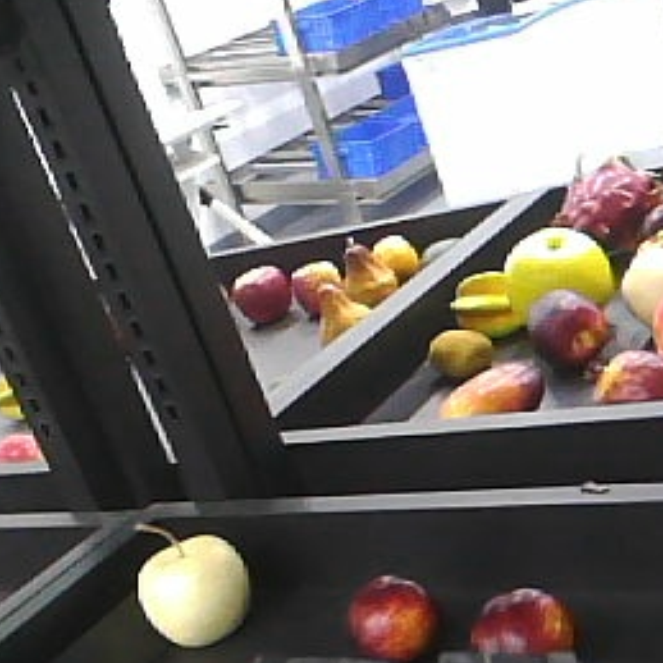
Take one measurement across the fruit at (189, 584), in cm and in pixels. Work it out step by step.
Actual size: about 8.3 cm
Opposite edges: (136, 584), (249, 584)
Size in pixels = 249 - 136 = 113 px
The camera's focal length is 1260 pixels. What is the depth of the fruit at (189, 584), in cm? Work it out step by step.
Distance = focal length * actual size / size in pixels = 1260 * 8.3 / 113 = 92.5 cm
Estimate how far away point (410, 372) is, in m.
1.355
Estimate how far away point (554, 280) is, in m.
1.260
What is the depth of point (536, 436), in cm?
95.1
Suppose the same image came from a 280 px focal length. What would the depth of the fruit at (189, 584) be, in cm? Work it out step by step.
Distance = focal length * actual size / size in pixels = 280 * 8.3 / 113 = 20.6 cm
